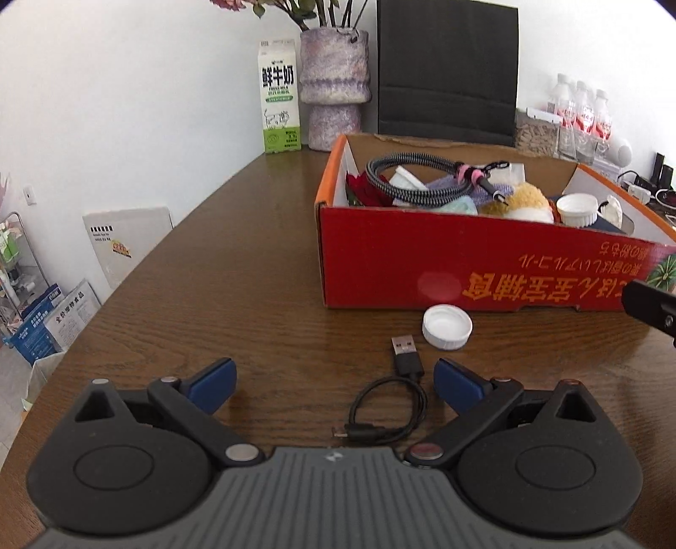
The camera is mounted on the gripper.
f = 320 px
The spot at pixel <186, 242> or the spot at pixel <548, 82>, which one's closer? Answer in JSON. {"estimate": "spot at pixel <186, 242>"}
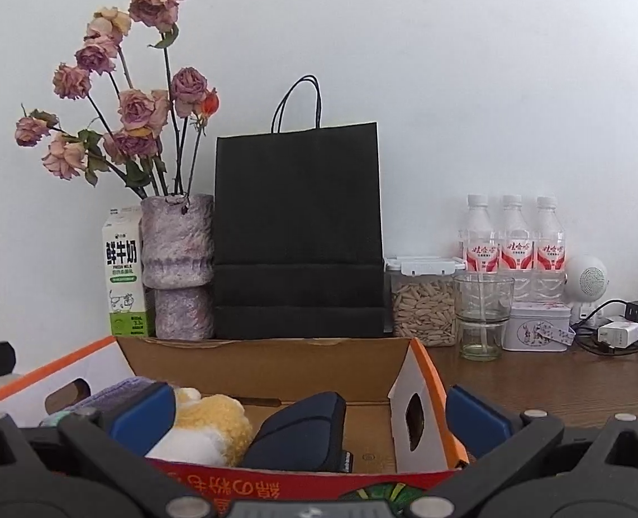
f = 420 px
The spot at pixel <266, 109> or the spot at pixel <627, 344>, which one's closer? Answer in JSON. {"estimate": "spot at pixel <627, 344>"}
